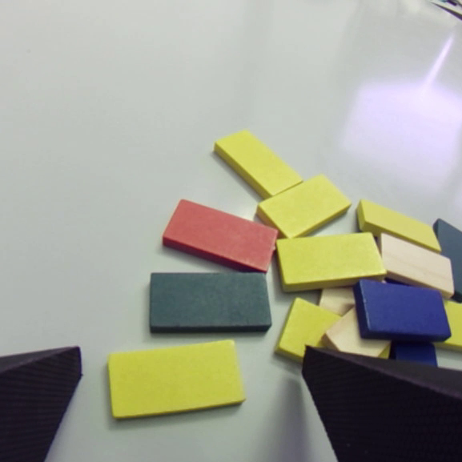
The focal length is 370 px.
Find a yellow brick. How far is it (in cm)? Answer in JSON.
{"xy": [174, 379], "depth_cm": 11.0}
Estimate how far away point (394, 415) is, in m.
0.062
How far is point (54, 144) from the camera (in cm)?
16.9
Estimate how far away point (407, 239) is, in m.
0.140
